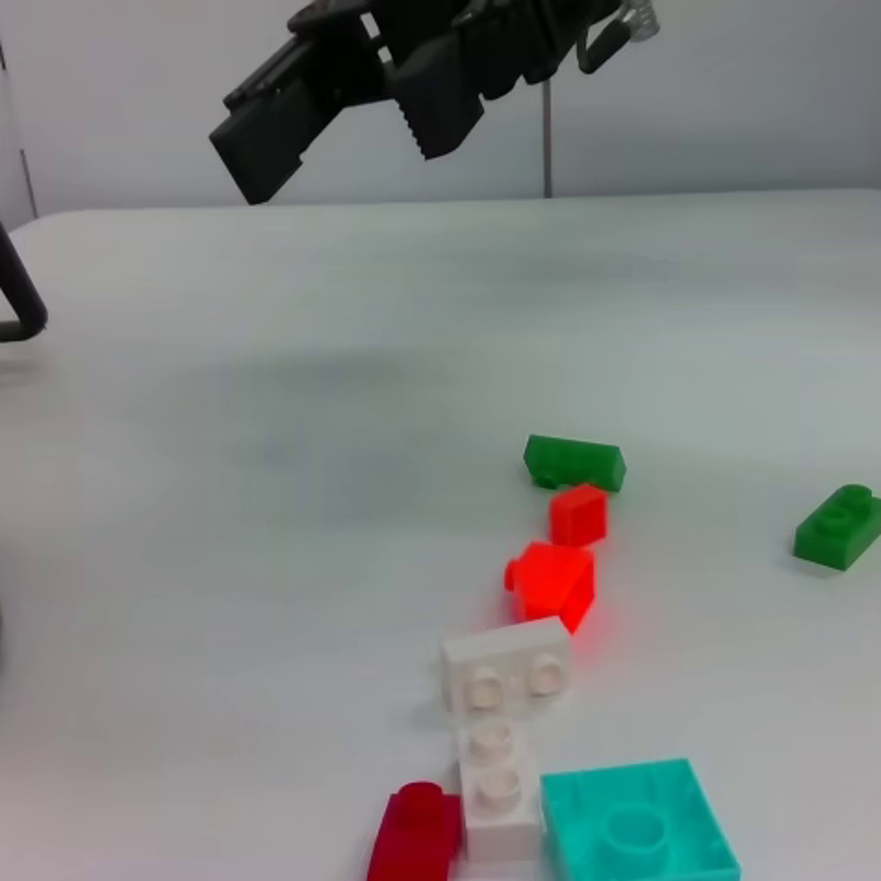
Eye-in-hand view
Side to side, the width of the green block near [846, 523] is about 1.7 cm.
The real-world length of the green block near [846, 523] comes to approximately 2.8 cm.
